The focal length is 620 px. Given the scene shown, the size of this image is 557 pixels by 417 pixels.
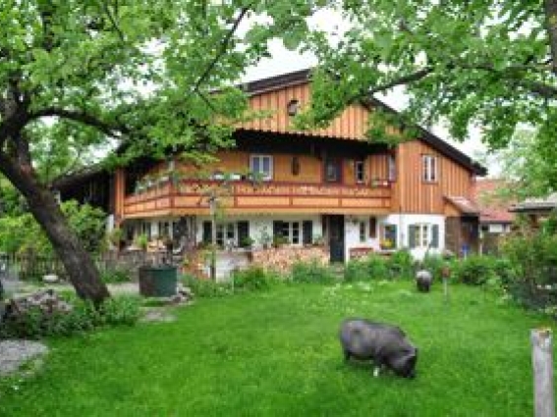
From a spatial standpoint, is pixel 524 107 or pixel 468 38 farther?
pixel 524 107

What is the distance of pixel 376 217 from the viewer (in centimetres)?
3403

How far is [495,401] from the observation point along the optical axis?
8594 mm

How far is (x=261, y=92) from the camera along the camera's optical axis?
28.8 m

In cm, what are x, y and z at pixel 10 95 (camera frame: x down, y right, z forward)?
(-242, -574, 1314)

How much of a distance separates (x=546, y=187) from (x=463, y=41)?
818 centimetres

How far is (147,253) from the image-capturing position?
26.7 meters

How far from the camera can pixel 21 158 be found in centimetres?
1410

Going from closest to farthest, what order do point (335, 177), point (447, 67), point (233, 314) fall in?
point (447, 67) < point (233, 314) < point (335, 177)

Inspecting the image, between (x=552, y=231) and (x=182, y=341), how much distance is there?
35.5 feet

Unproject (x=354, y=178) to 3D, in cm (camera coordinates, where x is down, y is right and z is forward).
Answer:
(-170, 421, 3439)

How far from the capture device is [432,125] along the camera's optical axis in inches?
338

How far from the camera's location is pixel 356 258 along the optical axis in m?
27.9

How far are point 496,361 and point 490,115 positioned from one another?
482 cm

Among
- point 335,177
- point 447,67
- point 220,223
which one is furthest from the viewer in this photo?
point 335,177

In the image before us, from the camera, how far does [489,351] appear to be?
11604 mm

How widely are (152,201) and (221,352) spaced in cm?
1909

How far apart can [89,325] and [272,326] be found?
4.15 meters

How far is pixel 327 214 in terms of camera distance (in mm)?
31371

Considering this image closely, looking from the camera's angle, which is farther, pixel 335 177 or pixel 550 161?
pixel 335 177

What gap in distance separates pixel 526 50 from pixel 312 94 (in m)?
2.88

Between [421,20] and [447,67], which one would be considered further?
[447,67]

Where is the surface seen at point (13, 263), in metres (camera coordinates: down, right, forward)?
(2.43, -11.71, 27.11)
